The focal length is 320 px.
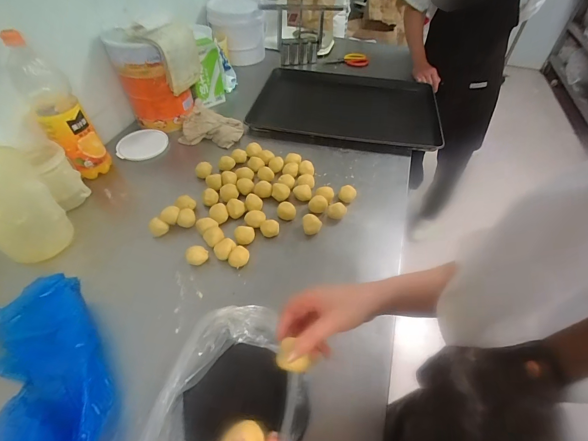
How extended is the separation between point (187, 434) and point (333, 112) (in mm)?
1313

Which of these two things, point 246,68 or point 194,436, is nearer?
point 194,436

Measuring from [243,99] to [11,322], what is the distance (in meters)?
1.195

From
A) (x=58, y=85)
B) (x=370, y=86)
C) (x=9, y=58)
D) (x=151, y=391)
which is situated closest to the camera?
(x=151, y=391)

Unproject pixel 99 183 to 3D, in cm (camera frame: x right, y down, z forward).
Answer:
(-49.6, -9.8, 84.3)

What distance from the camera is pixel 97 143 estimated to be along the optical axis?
79.1cm

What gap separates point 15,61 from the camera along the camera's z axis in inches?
25.01

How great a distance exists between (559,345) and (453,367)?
4.54 inches

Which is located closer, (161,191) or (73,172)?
(73,172)

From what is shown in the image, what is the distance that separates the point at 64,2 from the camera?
0.757m

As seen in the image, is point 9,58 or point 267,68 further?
point 267,68

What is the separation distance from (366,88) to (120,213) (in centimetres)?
101.0

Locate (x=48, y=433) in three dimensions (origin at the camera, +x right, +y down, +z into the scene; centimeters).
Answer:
(-29.6, 25.6, 42.2)

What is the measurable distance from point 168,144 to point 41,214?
0.371m

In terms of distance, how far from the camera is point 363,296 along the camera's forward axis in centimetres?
40.4

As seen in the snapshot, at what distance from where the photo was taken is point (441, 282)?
0.393 metres

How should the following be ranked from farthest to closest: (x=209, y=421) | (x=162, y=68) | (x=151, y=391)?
(x=162, y=68)
(x=151, y=391)
(x=209, y=421)

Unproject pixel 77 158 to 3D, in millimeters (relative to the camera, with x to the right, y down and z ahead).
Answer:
(-506, -148, 769)

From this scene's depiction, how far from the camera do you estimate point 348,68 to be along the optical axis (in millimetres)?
1188

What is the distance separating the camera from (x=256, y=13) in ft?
3.643

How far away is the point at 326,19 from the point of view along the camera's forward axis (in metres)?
1.261

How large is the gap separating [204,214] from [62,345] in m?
0.345

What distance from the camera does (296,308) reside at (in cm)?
43.1
